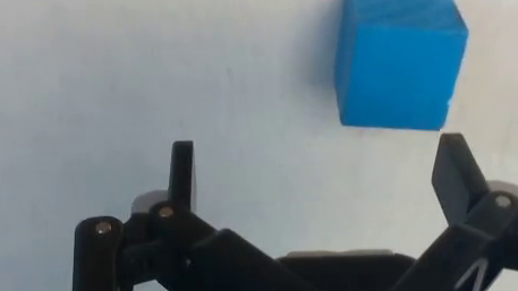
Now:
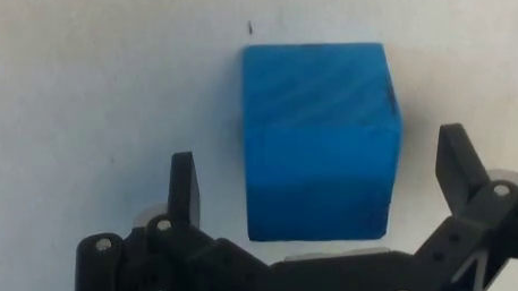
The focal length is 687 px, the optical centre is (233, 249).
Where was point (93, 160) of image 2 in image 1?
[213, 70]
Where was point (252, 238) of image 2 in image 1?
[343, 121]
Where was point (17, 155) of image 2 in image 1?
[155, 61]
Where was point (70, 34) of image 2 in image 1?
out of view
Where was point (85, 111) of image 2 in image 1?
[217, 26]
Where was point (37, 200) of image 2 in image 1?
[160, 103]
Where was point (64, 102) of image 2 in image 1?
[203, 17]
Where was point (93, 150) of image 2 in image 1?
[215, 61]
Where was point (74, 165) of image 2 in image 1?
[197, 73]
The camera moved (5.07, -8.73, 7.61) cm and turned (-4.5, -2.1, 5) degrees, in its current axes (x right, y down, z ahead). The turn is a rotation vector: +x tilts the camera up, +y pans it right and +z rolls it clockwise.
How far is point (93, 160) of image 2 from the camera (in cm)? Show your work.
Match in image 1: (213, 70)
Lens distortion: small
With the camera's turn undone = (213, 70) rotated by (4.5, 2.1, -5) degrees = (220, 13)
Parallax in y = 13 − 160 = -147 px
Pixels from centre = 13 − 249 = -236 px
Depth = (focal length × move down − pixels from centre × move ahead) ÷ parallax = (687 × (-8.73) − (-236) × 7.61) ÷ (-147) = (-5997.51 − (-1795.96)) ÷ (-147) = -4201.55 ÷ (-147) = 28.6 cm
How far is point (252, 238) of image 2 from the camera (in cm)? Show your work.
Match in image 1: (343, 121)
Lens distortion: small
With the camera's turn undone = (343, 121) rotated by (4.5, 2.1, -5) degrees = (357, 53)
Parallax in y = 53 − 238 = -185 px
Pixels from centre = 53 − 249 = -196 px
Depth = (focal length × move down − pixels from centre × move ahead) ÷ parallax = (687 × (-8.73) − (-196) × 7.61) ÷ (-185) = (-5997.51 − (-1491.56)) ÷ (-185) = -4505.95 ÷ (-185) = 24.4 cm
